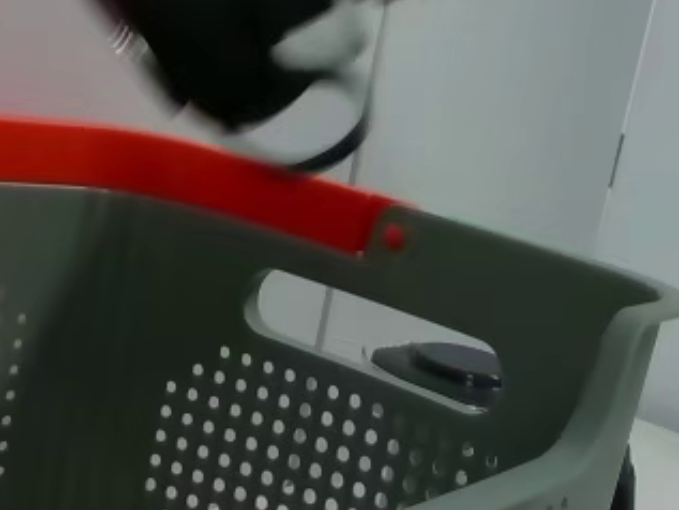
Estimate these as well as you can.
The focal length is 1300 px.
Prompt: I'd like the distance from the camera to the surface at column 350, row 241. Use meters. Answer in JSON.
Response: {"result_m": 0.475}

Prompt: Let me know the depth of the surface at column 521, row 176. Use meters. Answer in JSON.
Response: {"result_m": 0.865}

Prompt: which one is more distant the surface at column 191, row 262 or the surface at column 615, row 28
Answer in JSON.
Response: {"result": "surface at column 615, row 28"}

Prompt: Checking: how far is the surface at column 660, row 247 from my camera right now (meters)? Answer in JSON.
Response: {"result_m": 1.005}

